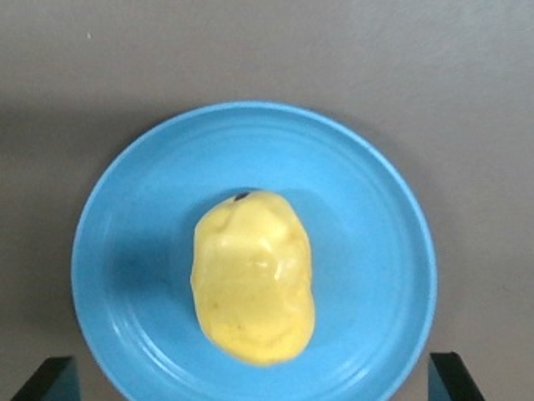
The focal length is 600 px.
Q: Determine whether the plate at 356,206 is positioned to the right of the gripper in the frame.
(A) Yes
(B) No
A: A
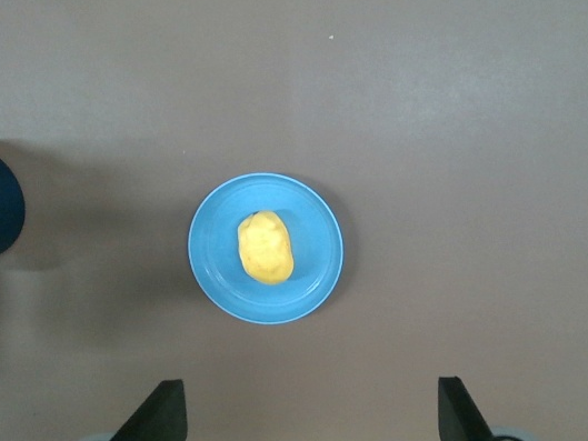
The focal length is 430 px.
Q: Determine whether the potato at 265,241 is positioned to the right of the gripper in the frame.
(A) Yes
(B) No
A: B
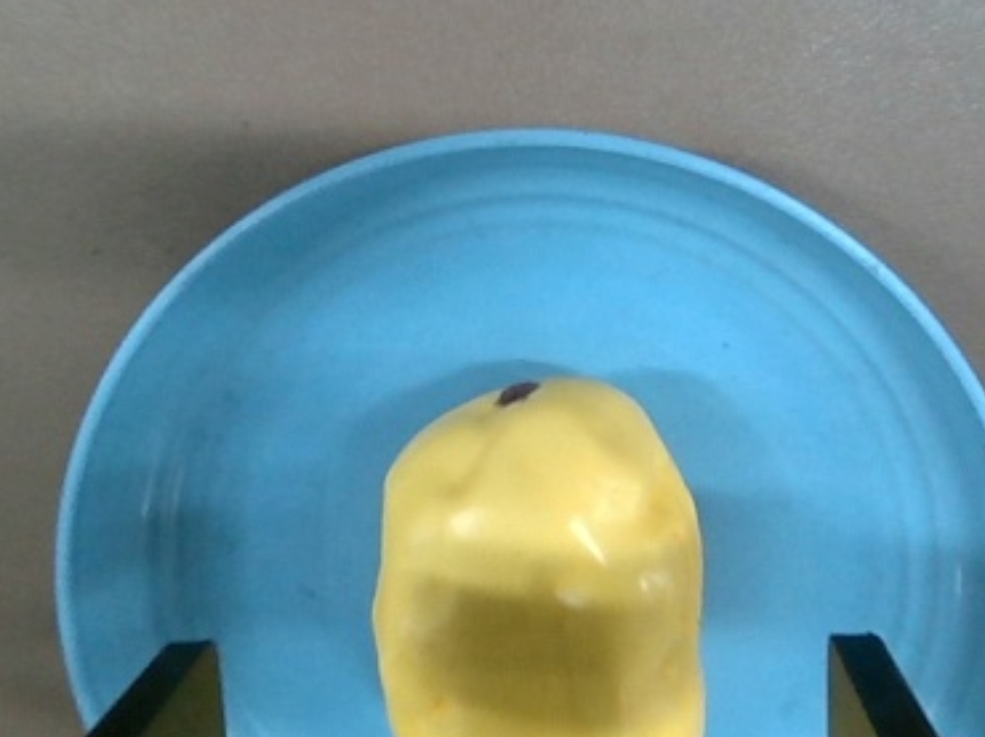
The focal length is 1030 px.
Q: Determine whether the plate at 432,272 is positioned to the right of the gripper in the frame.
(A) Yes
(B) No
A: B
